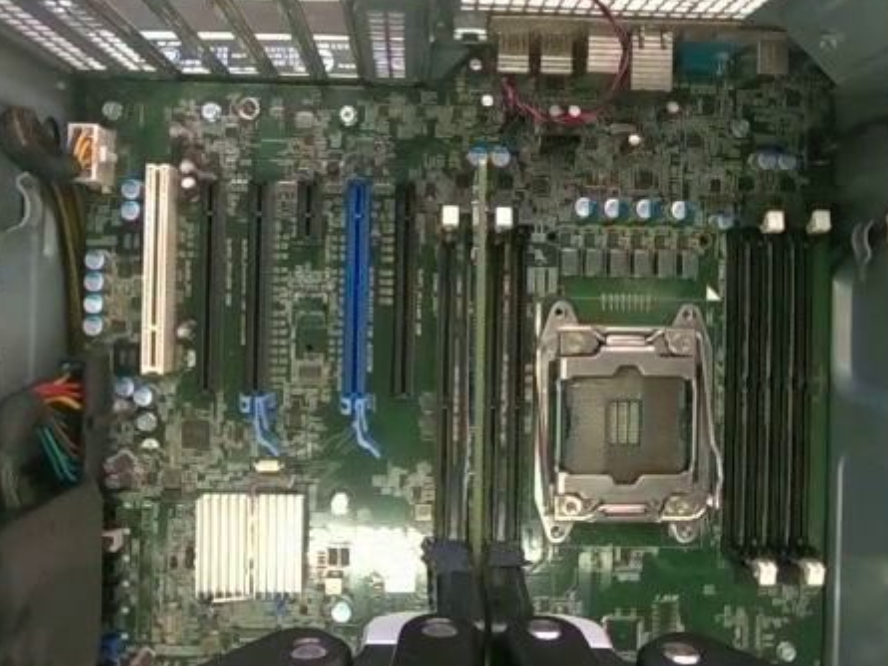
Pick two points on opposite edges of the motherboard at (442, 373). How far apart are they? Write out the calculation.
Physical span ≈ 30.5 cm
Endpoints: (116, 381), (824, 364)
Span in pixels = √((824 − 116)² + (381 − 364)²) = 708 px
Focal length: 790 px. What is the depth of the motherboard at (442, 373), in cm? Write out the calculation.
Depth = focal length × physical span / span in pixels = 790 × 30.5 / 708 = 34.0 cm
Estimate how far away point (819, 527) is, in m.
0.342
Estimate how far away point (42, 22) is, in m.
0.263
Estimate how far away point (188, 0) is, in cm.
24.5
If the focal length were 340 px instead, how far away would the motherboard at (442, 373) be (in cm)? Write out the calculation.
Depth = focal length × physical span / span in pixels = 340 × 30.5 / 708 = 14.6 cm
